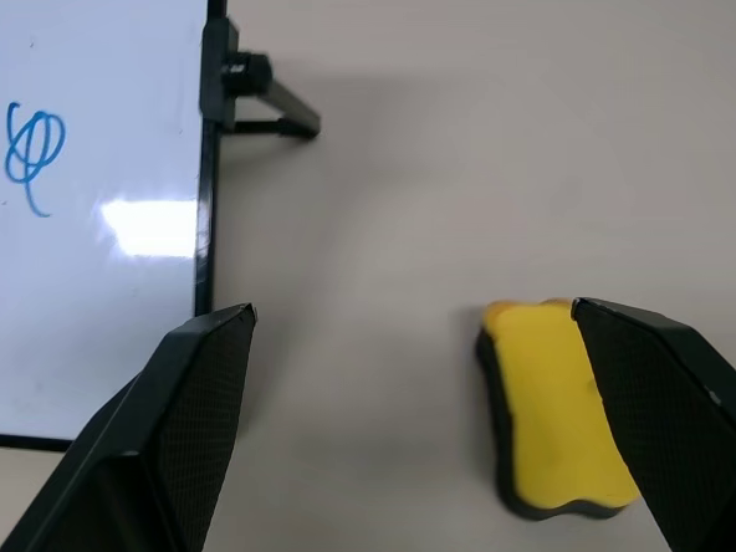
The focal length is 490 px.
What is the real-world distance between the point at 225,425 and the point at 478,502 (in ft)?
0.334

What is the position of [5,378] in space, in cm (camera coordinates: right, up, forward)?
(-12.3, -3.5, 16.3)

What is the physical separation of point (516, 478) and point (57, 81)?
0.646 ft

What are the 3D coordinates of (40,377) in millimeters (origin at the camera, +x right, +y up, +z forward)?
(-111, -34, 162)

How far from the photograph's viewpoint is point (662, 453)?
7.4cm

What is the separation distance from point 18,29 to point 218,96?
0.075 m

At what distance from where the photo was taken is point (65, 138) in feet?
0.527

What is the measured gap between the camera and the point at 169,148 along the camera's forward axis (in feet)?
0.520

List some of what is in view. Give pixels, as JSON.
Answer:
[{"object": "eraser", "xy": [552, 413]}]

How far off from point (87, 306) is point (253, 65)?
96 mm

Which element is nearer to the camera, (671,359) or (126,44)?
(671,359)

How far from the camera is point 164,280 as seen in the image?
0.522ft

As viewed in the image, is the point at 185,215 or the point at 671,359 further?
the point at 185,215

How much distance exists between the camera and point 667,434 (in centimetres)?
7.3

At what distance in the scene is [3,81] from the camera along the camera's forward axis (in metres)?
0.161

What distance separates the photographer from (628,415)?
0.273ft

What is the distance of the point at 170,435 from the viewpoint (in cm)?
6.3

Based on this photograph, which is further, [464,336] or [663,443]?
[464,336]
